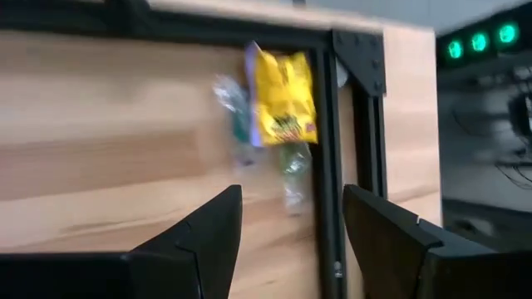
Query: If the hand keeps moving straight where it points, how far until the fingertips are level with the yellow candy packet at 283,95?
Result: 11.0 centimeters.
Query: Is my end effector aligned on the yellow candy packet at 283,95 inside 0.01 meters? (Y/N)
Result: N.
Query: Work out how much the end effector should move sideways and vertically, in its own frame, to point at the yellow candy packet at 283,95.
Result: Left: 0.1 centimeters; up: 2.3 centimeters.
